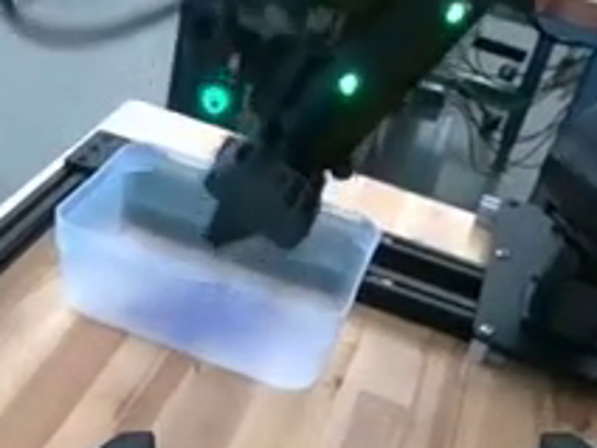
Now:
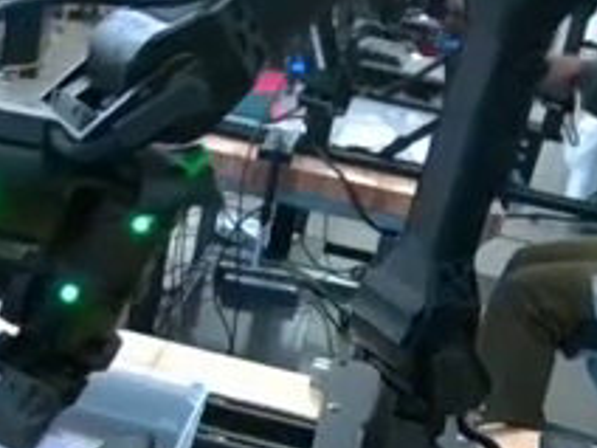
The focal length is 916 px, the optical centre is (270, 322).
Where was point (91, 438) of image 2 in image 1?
[258, 276]
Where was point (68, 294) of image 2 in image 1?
moved
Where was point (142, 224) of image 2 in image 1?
moved
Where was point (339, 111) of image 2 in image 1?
out of view
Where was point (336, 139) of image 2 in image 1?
out of view
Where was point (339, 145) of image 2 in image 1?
out of view
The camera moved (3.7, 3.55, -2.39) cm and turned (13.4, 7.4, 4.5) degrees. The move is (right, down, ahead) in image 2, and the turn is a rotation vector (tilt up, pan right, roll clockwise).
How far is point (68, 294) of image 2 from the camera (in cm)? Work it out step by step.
Same point in image 1: it moved, so can't triangulate
Estimated depth ~ 46.9 cm
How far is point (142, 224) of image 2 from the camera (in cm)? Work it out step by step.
Same point in image 1: it moved, so can't triangulate
Estimated depth ~ 45.3 cm
